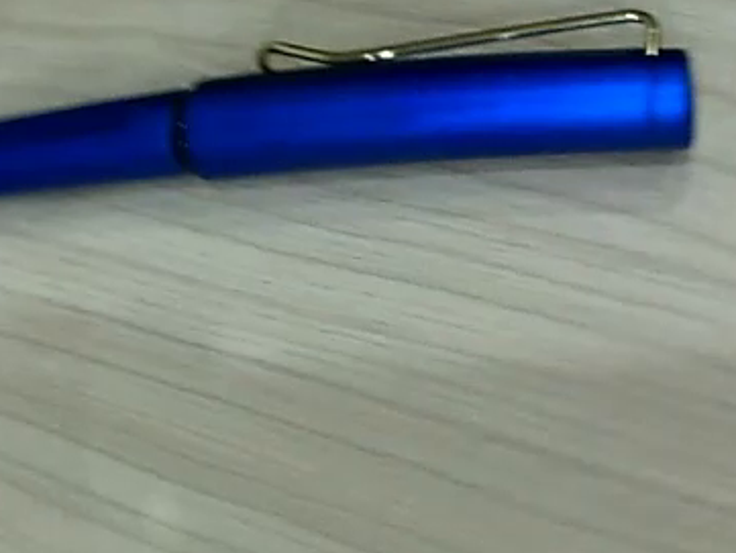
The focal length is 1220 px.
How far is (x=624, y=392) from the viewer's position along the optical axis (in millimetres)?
129

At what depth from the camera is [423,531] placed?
0.437 feet

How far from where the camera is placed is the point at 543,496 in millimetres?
129

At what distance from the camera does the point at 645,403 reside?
0.128m

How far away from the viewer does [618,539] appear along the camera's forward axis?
12.5 cm

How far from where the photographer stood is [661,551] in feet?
0.404

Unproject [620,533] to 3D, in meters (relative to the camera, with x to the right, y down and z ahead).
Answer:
(0.027, 0.027, 0.125)

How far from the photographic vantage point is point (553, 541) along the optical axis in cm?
12.8

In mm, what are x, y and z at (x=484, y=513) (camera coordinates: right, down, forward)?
(13, 26, 131)

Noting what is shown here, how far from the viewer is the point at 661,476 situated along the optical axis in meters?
0.125

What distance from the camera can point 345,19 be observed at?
15.1 centimetres
